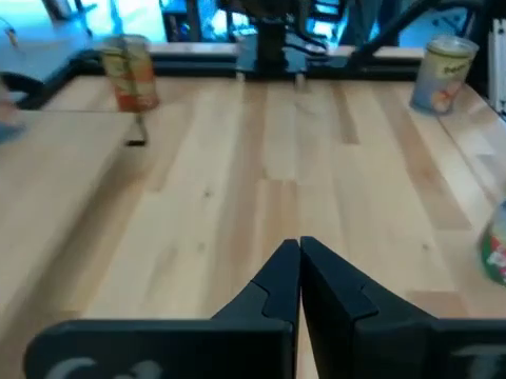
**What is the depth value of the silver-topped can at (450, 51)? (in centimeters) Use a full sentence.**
Measured from the camera, the silver-topped can at (450, 51) is 46.9 centimeters away.

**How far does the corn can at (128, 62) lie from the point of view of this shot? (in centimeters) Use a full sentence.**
The depth of the corn can at (128, 62) is 46.7 centimeters.

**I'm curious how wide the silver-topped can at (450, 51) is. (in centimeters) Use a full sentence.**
The silver-topped can at (450, 51) is approximately 6.4 centimeters in width.

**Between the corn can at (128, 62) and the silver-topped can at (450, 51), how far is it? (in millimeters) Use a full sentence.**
The silver-topped can at (450, 51) and the corn can at (128, 62) sit about 446 millimeters from each other.

